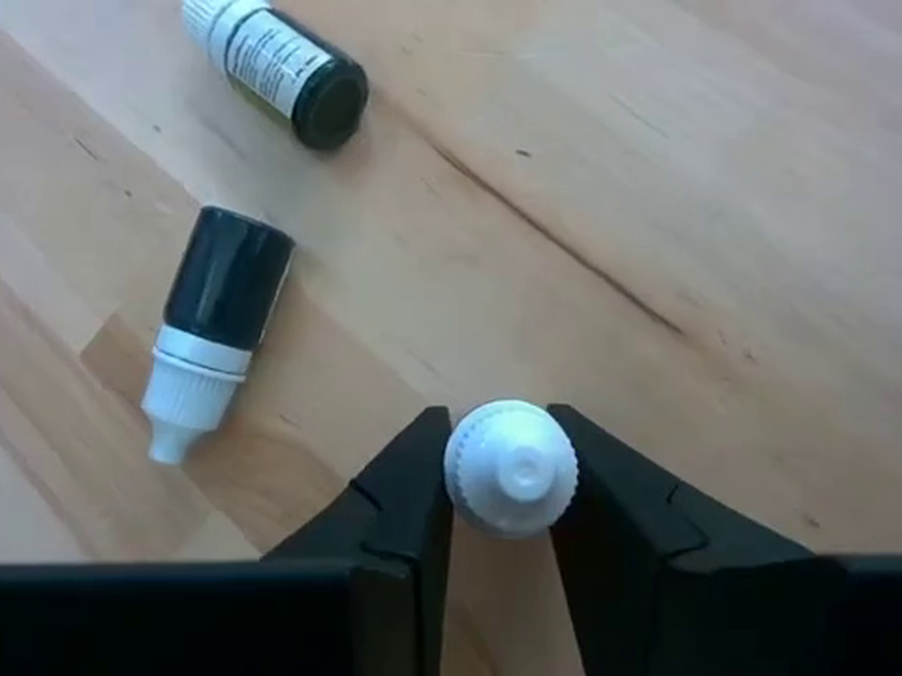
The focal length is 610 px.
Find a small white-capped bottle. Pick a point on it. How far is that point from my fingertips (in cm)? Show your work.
Where the fingertips would meet: pixel (510, 441), depth: about 10.9 cm
Small white-capped bottle: pixel (510, 462), depth: about 7.7 cm
Forward = object depth - fingertip depth = 7.7 - 10.9 = -3.2 cm
Right of the fingertips: about -0.3 cm
Down from the fingertips: about -0.3 cm
Total distance = sqrt(forward^2 + right^2 + down^2) = sqrt((-3.2)^2 + (-0.3)^2 + (-0.3)^2) = 3.2 cm
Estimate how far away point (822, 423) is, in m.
0.102
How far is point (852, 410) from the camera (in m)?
0.101
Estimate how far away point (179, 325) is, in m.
0.112
